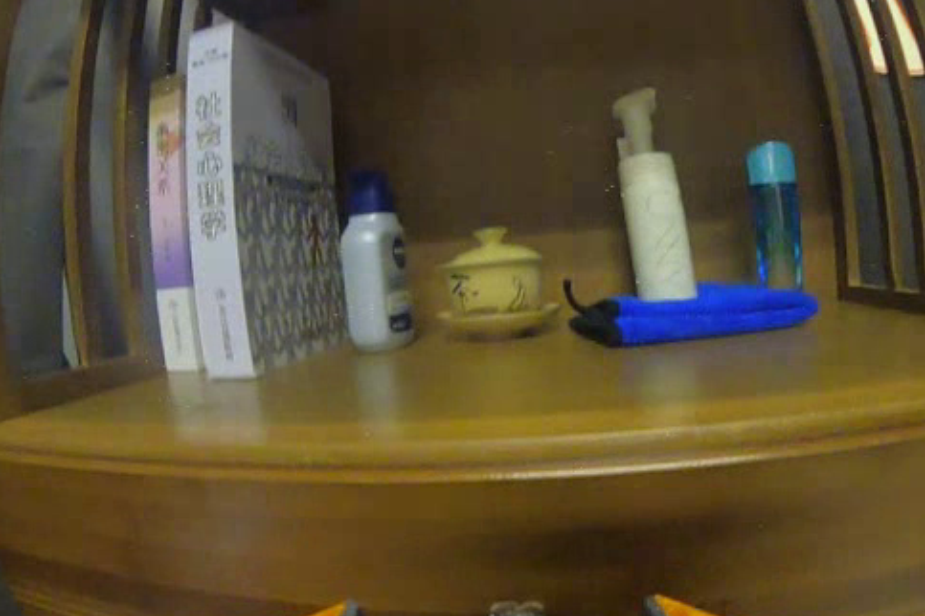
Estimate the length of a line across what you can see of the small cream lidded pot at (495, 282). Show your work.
Real size ≈ 6.7 cm
Edges: (443, 282), (544, 282)
Size in pixels = 544 - 443 = 101 px
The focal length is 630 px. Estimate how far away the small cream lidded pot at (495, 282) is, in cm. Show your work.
Depth = focal length * real size / size in pixels = 630 * 6.7 / 101 = 41.8 cm
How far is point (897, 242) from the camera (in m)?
0.385
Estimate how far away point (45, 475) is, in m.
0.210
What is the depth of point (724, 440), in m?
0.181
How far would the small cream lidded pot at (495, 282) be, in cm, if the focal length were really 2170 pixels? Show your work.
Depth = focal length * real size / size in pixels = 2170 * 6.7 / 101 = 144.0 cm
